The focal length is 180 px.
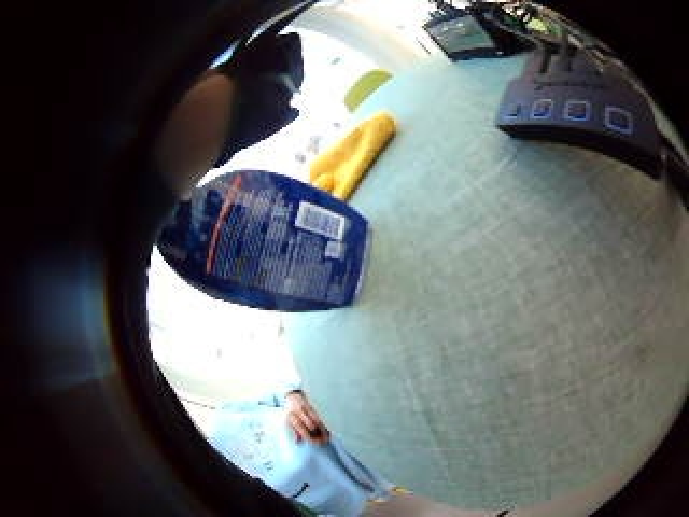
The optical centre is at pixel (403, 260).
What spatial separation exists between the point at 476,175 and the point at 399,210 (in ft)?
0.199

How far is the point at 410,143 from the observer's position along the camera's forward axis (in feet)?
0.466

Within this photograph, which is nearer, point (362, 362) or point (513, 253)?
point (513, 253)

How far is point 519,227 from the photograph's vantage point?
0.065 meters

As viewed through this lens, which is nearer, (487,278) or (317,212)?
(487,278)

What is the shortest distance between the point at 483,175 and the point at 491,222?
30 millimetres

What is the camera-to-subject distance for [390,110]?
216mm

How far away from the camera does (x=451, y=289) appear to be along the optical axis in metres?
0.082

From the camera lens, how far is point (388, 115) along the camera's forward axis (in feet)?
0.491

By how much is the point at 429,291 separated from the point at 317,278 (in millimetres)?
76

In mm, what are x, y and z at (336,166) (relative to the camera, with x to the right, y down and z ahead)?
(-113, -158, 257)

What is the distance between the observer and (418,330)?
0.089m

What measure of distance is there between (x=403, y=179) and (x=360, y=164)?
78 mm

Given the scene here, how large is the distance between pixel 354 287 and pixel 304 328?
16.3 cm

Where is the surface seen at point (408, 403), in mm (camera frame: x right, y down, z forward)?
(2, 82, 79)

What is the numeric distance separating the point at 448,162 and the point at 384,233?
69 mm

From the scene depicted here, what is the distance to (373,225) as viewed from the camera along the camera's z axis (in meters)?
0.146

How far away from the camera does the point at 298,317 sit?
261mm

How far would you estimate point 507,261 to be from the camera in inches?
2.60

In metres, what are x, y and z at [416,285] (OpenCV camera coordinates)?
(0.007, 0.014, 0.098)
